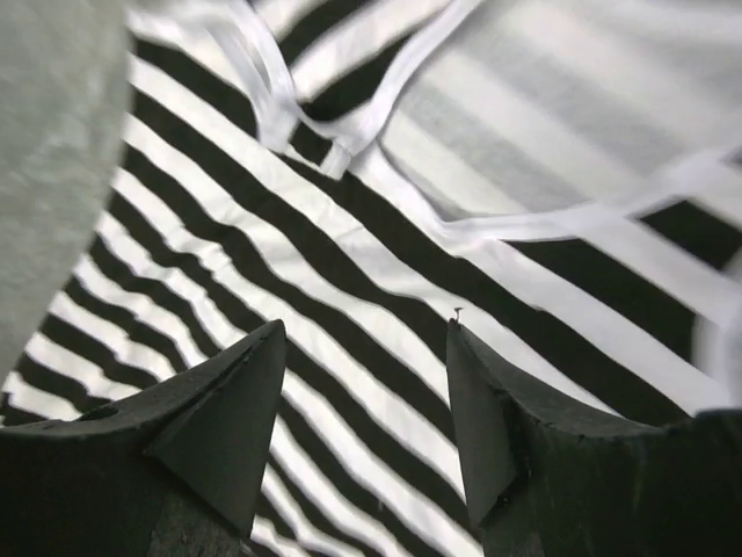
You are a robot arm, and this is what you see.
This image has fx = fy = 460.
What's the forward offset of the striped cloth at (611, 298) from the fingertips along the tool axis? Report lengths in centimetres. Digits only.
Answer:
4.7
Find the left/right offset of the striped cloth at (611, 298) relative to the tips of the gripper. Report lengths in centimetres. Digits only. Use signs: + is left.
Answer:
-11.3
